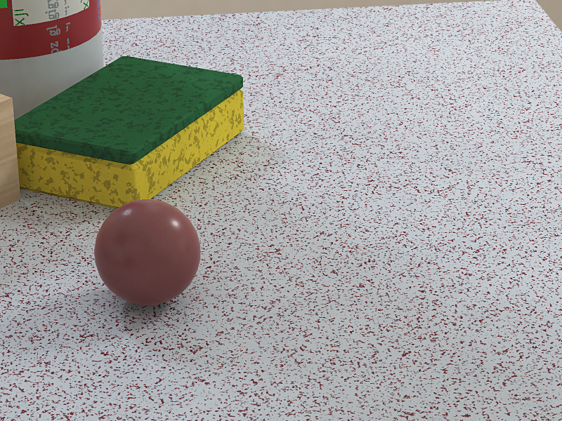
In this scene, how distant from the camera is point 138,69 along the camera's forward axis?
2.657ft

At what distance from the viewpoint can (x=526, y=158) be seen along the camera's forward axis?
78.1cm

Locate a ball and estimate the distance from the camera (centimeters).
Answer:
(147,252), 63.4 centimeters

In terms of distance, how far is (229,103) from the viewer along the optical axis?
0.792 meters

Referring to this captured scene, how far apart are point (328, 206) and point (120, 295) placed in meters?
0.125

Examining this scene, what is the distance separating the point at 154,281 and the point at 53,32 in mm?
197

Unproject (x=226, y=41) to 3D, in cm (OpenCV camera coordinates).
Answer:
(-2.9, -9.0, 92.9)

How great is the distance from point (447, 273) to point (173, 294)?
0.110 m

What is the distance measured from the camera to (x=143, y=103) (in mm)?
770

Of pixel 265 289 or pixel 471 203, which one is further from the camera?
pixel 471 203

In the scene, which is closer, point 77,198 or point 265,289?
point 265,289

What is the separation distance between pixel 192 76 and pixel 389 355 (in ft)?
0.740

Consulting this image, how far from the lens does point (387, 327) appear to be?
0.640m

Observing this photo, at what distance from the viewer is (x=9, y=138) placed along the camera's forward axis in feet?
2.400

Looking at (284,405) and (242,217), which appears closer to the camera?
(284,405)

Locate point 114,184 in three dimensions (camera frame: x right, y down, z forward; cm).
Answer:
(-7.0, -1.1, 73.0)

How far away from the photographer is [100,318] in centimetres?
64.8

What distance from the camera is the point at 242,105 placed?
80.4 cm
